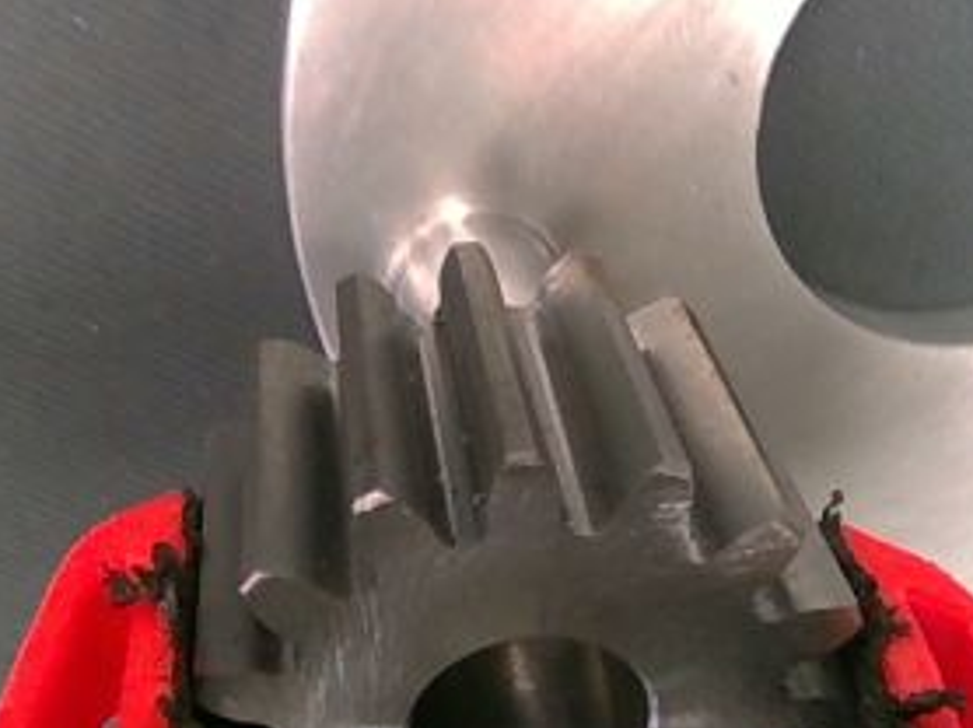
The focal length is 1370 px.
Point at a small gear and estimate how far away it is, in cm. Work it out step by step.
Position in the image: (526, 614)
Edge pixels: (196, 686), (794, 500)
Size in pixels = √((794 - 196)² + (686 - 500)²) = 626 px
Actual size ≈ 3.7 cm
Depth = focal length · actual size / size in pixels = 1370 · 3.7 / 626 = 8.1 cm
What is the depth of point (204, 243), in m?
0.135
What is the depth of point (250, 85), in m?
0.129
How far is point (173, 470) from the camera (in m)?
0.145
